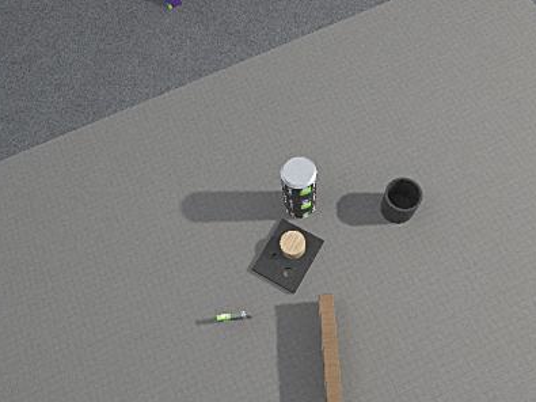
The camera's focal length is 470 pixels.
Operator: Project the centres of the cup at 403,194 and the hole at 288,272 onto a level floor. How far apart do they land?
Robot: 214 mm
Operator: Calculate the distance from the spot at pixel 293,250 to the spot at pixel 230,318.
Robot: 145 mm
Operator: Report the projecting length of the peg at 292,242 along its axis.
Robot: 26 mm
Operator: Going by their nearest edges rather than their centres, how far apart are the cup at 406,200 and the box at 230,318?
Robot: 270 mm
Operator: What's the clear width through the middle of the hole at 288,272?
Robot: 17 mm
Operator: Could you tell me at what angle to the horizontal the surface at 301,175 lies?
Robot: 1°
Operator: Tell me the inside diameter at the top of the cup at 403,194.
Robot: 50 mm
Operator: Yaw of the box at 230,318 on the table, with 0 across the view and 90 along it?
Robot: 7°
